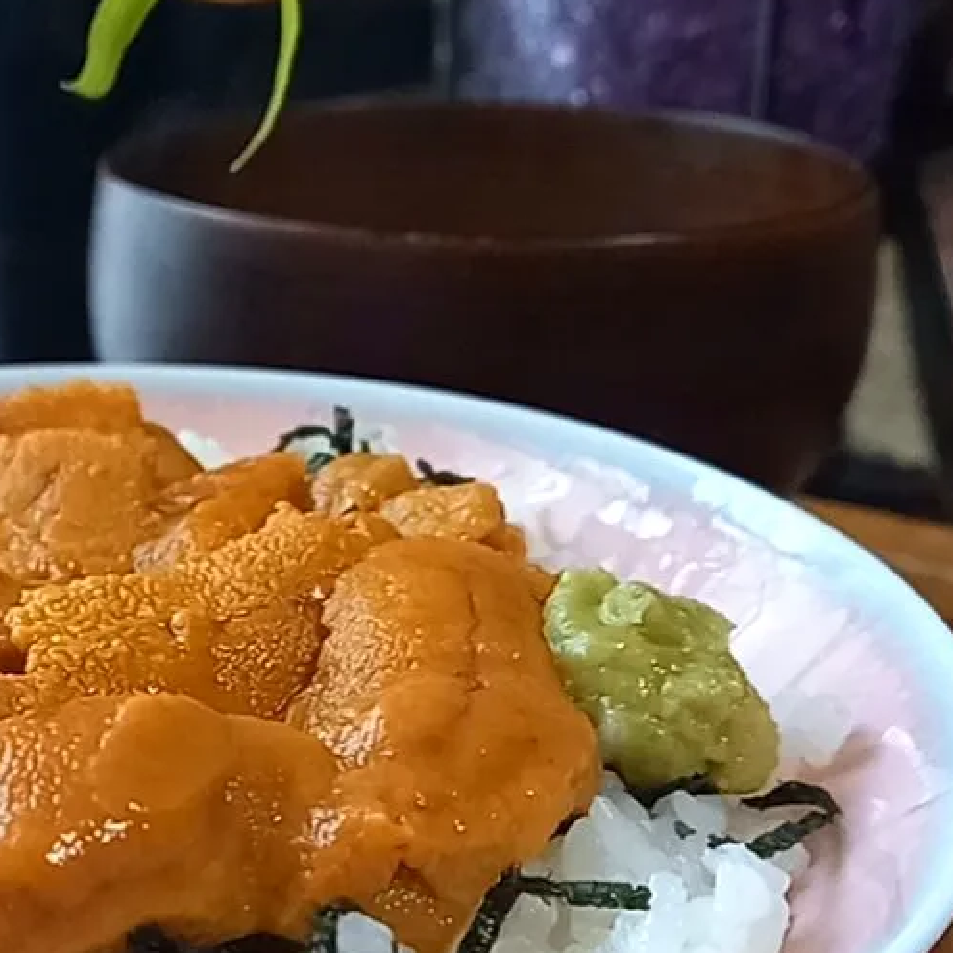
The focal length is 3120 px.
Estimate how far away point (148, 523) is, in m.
0.445
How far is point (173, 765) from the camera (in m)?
0.374
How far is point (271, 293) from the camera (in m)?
0.527
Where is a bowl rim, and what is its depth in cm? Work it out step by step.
Position in the image: (485, 244)
Endpoints: (98, 175), (877, 195)
Apparent size = √((877 − 98)² + (195 − 175)²) = 779 px
Real size ≈ 13.2 cm
Depth = focal length × real size / apparent size = 3120 × 13.2 / 779 = 52.9 cm
